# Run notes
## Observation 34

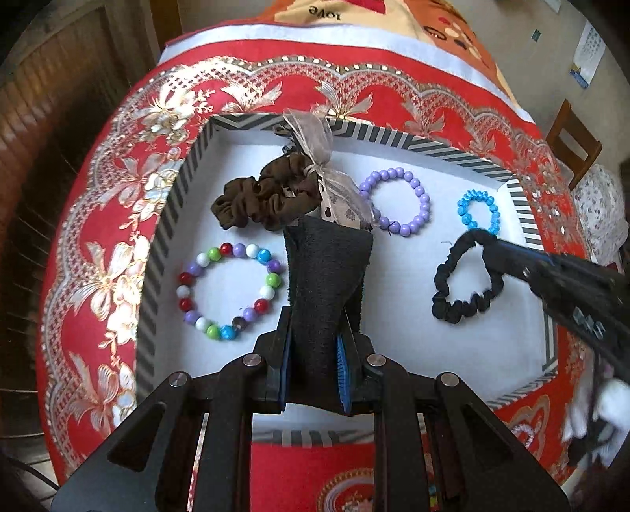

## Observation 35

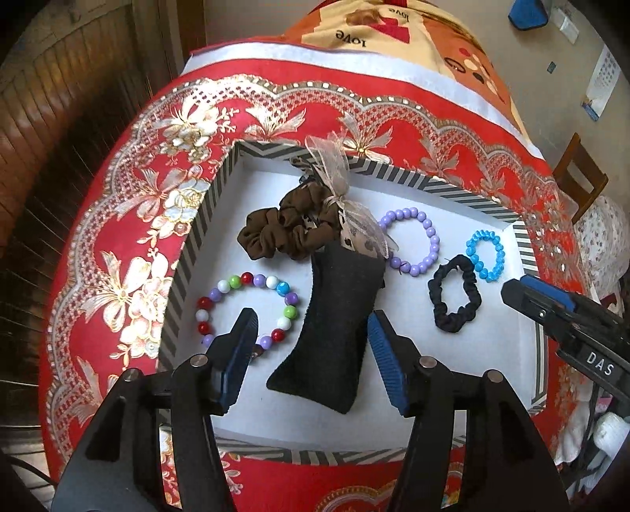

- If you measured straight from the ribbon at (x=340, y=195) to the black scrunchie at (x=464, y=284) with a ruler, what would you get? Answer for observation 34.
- 0.129 m
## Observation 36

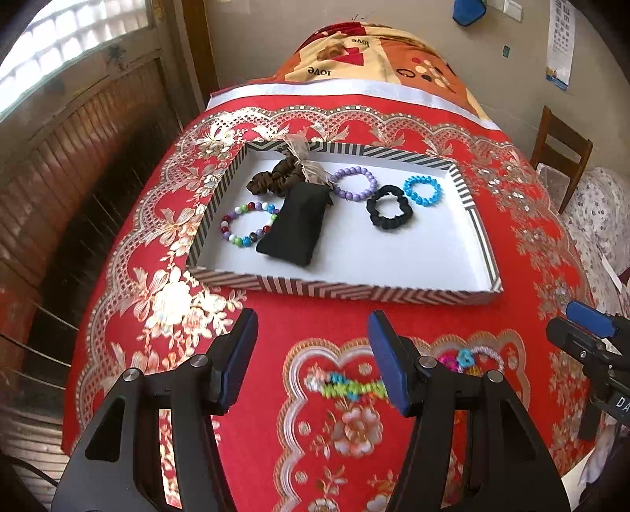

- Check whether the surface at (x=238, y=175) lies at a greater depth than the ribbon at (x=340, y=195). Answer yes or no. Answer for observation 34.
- Yes
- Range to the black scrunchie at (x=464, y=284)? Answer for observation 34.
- 0.177 m
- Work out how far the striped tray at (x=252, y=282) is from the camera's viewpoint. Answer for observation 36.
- 0.220 m
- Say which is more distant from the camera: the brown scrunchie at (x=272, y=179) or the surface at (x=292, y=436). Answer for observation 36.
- The brown scrunchie at (x=272, y=179)
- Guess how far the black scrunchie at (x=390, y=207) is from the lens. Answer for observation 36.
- 0.303 m
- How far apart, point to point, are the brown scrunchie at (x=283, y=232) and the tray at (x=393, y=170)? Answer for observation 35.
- 0.118 m
